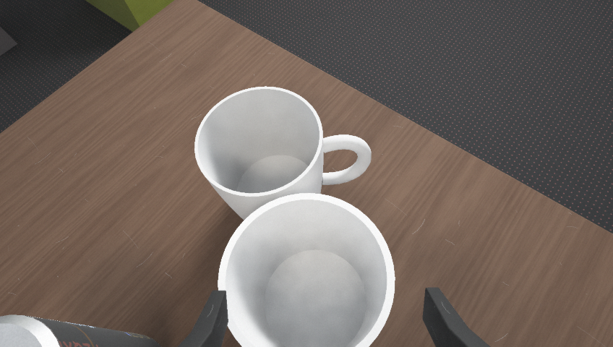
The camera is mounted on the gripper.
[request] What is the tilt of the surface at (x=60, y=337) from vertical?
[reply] about 1°
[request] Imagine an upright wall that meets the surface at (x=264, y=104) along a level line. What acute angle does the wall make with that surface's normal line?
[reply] about 88°
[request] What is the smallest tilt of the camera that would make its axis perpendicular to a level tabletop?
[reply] about 28°
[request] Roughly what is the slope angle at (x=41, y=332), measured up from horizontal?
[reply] about 45°
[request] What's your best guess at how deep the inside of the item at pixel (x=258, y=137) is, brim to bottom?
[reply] about 8.2 cm
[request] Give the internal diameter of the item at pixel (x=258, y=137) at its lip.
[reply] about 7.9 cm
